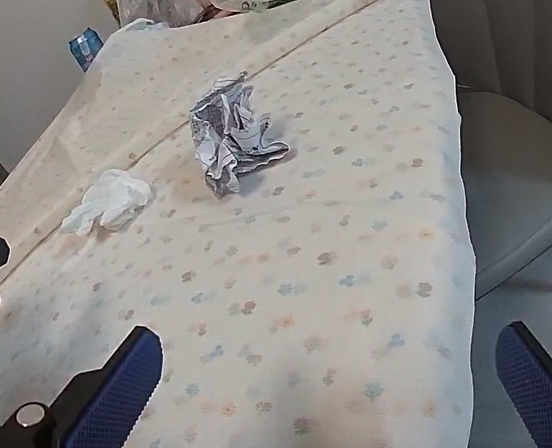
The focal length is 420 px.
Between the surface at (183, 64) and the surface at (390, 151), the object deeper in the scene is the surface at (183, 64).
Between the surface at (417, 289) and the surface at (372, 438), the object deeper in the scene is the surface at (417, 289).
Between the surface at (365, 370) and the surface at (344, 86), the object deeper in the scene is the surface at (344, 86).
In camera coordinates, the surface at (488, 288) has a depth of 507 mm.
